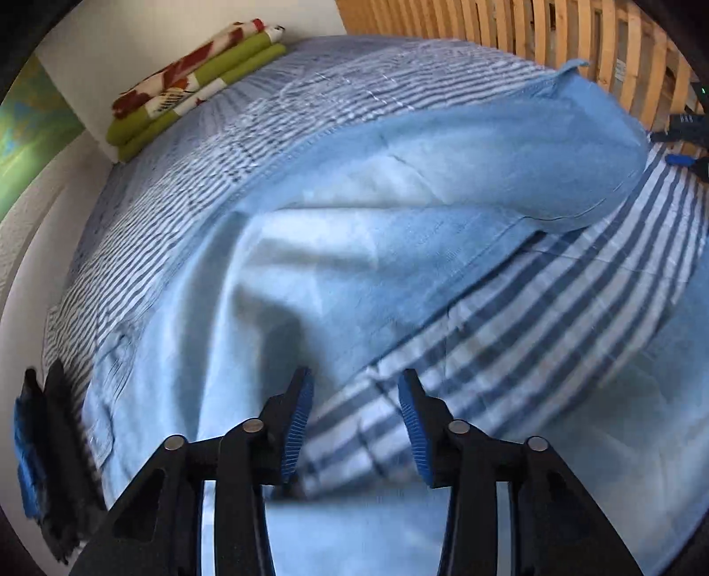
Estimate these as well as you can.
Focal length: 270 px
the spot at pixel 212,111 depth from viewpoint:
61.6 cm
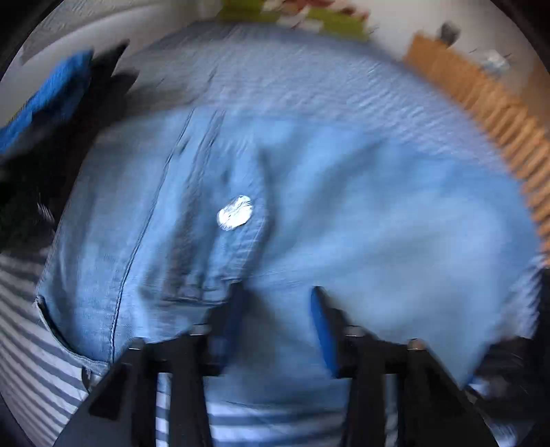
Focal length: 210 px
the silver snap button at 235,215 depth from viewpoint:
15.1 cm
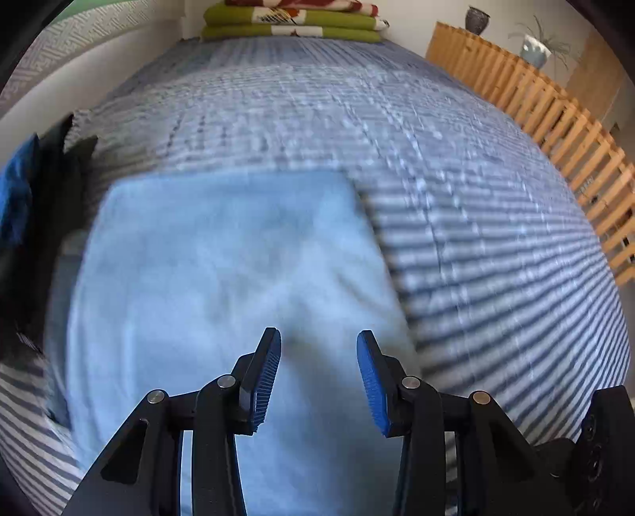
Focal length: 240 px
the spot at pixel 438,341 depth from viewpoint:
18.8 cm
